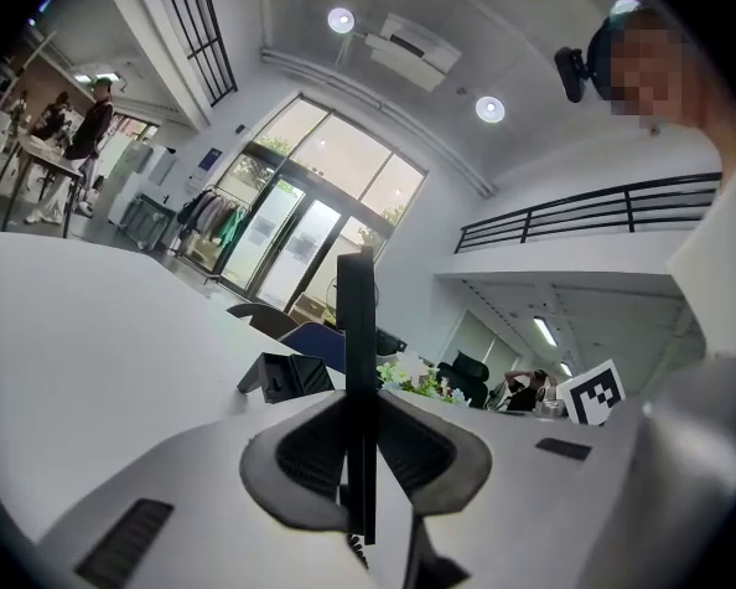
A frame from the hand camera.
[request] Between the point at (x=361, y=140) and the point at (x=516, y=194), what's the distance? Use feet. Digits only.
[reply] 11.5
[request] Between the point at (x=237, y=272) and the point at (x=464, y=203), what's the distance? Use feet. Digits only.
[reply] 16.8
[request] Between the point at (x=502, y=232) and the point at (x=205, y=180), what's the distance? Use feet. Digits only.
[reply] 17.5
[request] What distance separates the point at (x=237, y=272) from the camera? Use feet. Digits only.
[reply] 9.9
